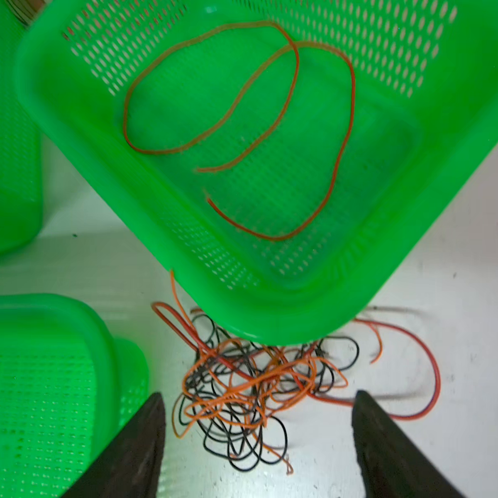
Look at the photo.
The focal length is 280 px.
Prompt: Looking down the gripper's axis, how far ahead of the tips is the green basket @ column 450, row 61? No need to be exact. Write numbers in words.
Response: eighteen centimetres

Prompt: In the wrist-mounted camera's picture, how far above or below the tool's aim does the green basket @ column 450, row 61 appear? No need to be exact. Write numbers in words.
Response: up: eleven centimetres

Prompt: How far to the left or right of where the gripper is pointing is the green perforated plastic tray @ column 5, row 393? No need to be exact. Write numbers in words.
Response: left: twenty-six centimetres

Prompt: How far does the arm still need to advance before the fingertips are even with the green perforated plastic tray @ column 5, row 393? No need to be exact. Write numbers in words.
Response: fourteen centimetres

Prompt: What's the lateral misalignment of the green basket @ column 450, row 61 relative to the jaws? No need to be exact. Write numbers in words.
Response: right: fifteen centimetres

